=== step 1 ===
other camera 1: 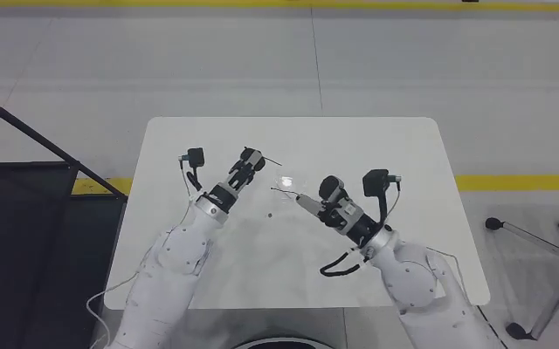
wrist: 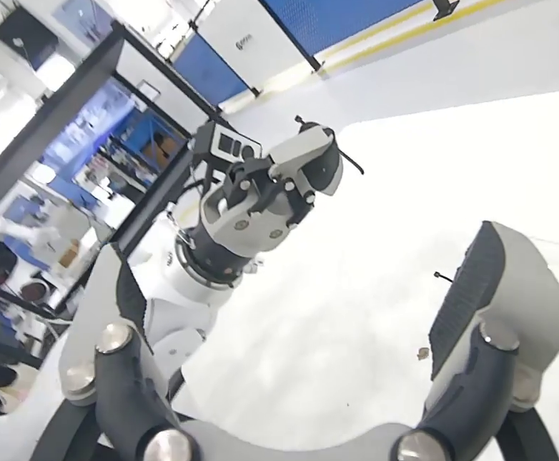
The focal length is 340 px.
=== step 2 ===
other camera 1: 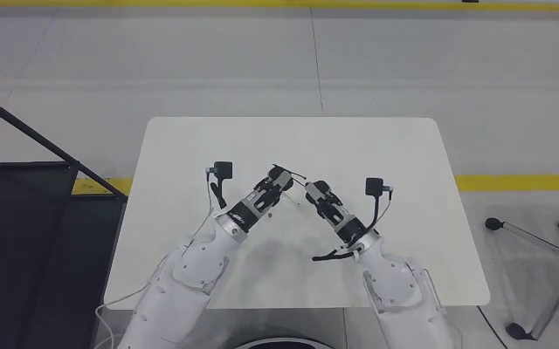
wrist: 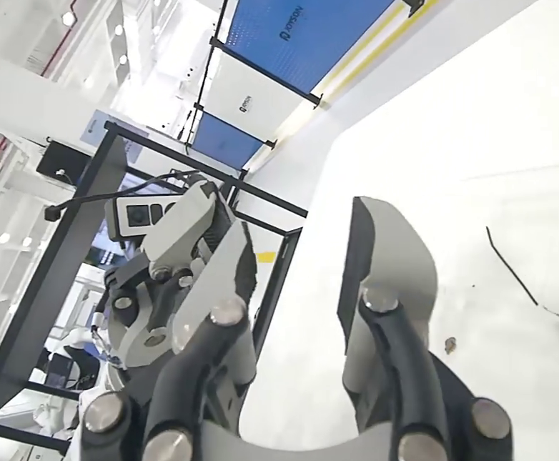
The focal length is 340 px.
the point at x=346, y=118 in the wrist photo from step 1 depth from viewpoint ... 2060 mm.
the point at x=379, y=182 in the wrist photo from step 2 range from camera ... 478 mm.
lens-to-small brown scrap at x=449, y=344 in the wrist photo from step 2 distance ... 282 mm.
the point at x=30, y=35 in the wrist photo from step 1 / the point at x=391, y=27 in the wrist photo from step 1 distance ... 2472 mm.
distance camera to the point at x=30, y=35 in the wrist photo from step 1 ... 2369 mm.
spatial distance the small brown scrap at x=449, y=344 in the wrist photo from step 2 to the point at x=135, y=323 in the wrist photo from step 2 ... 237 mm.
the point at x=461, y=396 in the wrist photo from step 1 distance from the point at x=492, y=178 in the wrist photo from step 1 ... 387 mm.
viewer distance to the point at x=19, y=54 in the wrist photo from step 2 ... 3722 mm.
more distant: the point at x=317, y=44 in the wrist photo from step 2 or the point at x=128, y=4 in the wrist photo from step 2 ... The point at x=128, y=4 in the wrist photo from step 2.
